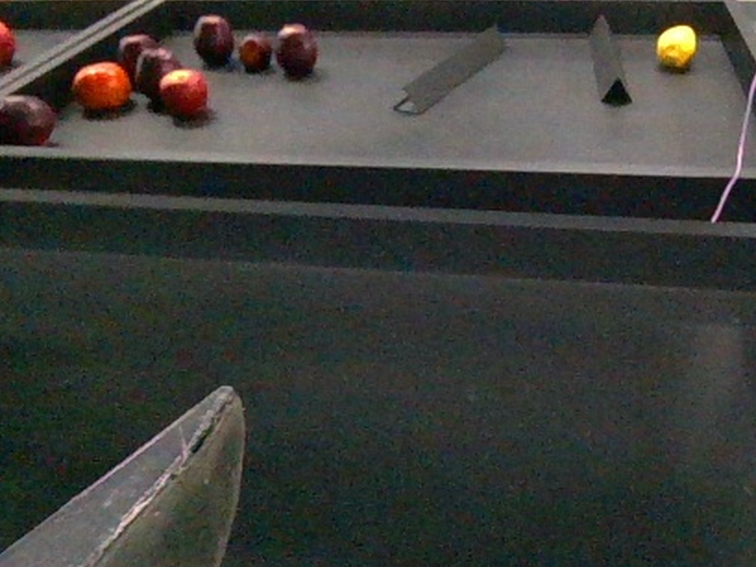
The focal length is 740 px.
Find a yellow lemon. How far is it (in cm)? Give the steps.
Pixel: (679, 48)
Edges: (676, 24), (676, 72)
Apparent span = 72 - 24 = 48 px
Real span ~ 8.3 cm
Depth = focal length * real span / apparent span = 740 * 8.3 / 48 = 128.0 cm
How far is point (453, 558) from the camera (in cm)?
52.8
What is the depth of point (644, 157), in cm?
100.3
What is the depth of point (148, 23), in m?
1.47
